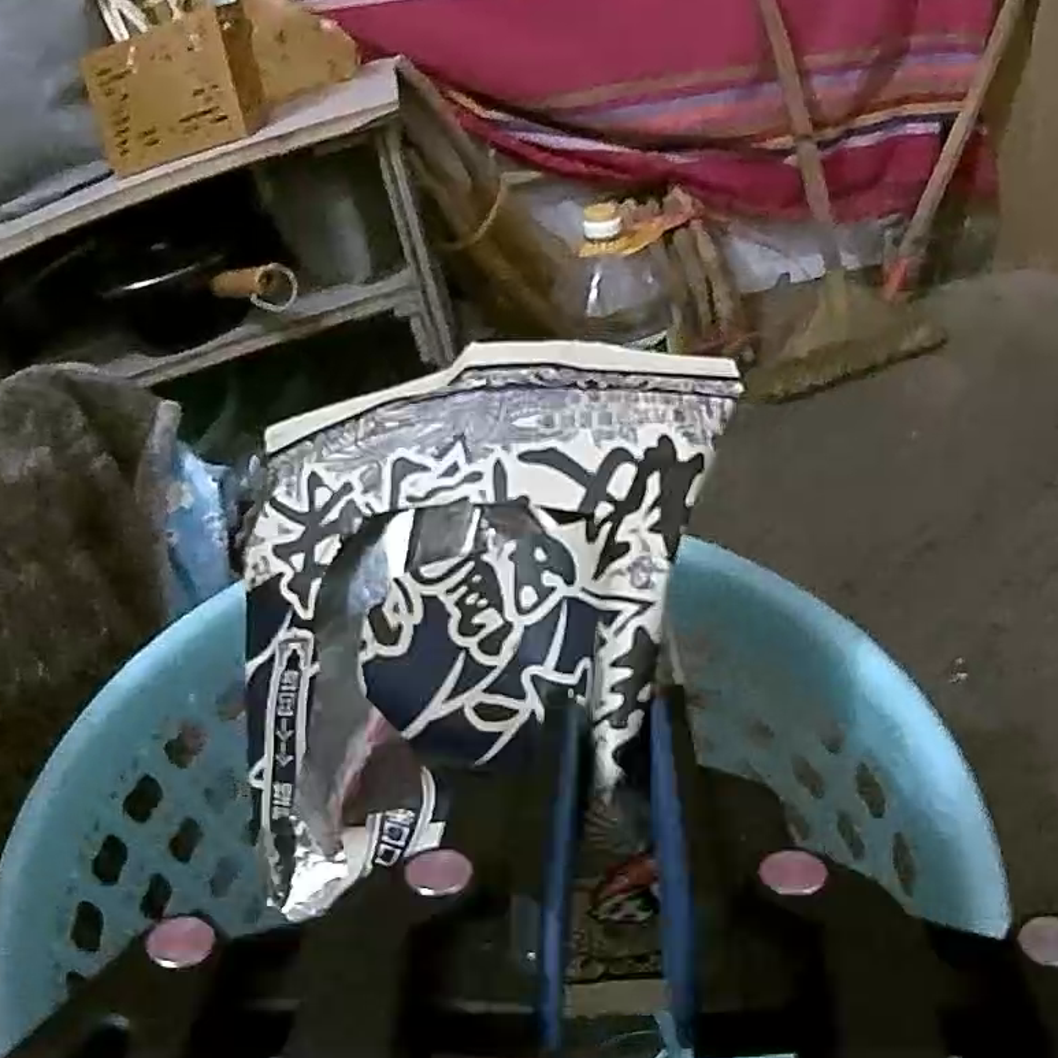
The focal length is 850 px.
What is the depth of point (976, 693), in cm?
76.2
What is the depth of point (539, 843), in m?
0.084
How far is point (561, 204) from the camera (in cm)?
116.3
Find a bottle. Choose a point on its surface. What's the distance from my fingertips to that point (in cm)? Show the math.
Where the fingertips would meet: pixel (617, 723), depth ~ 12.9 cm
Bottle: pixel (617, 286), depth ~ 100.9 cm
Ahead = object depth - fingertip depth = 100.9 - 12.9 = 88.0 cm
Right of the fingertips ~ 0.8 cm
Down from the fingertips ~ -28.5 cm
Total distance = sqrt(ahead**2 + right**2 + down**2) = sqrt(88.0**2 + 0.8**2 + (-28.5)**2) = 92.5 cm
